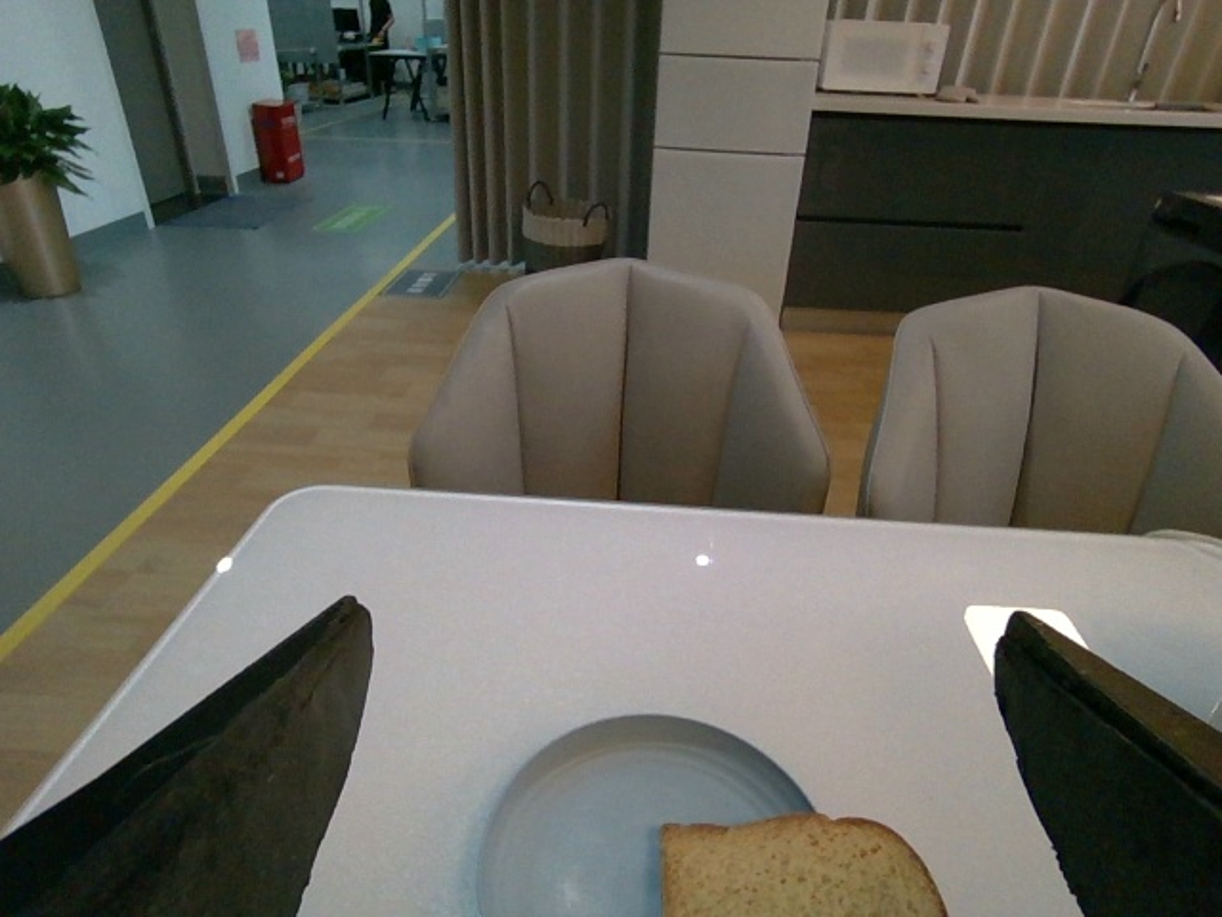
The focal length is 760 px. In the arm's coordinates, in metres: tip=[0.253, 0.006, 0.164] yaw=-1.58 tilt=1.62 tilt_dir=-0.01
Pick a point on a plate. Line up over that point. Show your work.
Plate: at (592, 820)
Going straight down, the gripper lands: below the image
Error right in the image ~ -0.008 m
Error up in the image ~ 0.229 m
Image right, in the arm's axes = (cos(yaw), sin(yaw)) = (cos(-1.58), sin(-1.58)) = (-0.009, -1.000)
Image up, in the arm's axes = (-sin(yaw), cos(yaw)) = (1.000, -0.009)
Move = error right * image right + error up * image up = -0.008 * (-0.009, -1.000) + 0.229 * (1.000, -0.009) = (0.229, 0.006) m
Target = tip + move = (0.253, 0.006) + (0.229, 0.006) = (0.482, 0.012) m
Length of the move = sqrt(0.229**2 + 0.006**2) = 0.229 m
Already lined up (within 0.02 m)? 0.229 >= 0.02, so no
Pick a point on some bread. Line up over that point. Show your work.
Bread: at (804, 870)
Going straight down, the gripper lands: below the image
Error right in the image ~ 0.101 m
Error up in the image ~ 0.173 m
Image right, in the arm's axes = (cos(yaw), sin(yaw)) = (cos(-1.58), sin(-1.58)) = (-0.009, -1.000)
Image up, in the arm's axes = (-sin(yaw), cos(yaw)) = (1.000, -0.009)
Move = error right * image right + error up * image up = 0.101 * (-0.009, -1.000) + 0.173 * (1.000, -0.009) = (0.172, -0.103) m
Target = tip + move = (0.253, 0.006) + (0.172, -0.103) = (0.425, -0.097) m
Length of the move = sqrt(0.172**2 + (-0.103)**2) = 0.200 m
Already lined up (within 0.02 m)? 0.200 >= 0.02, so no
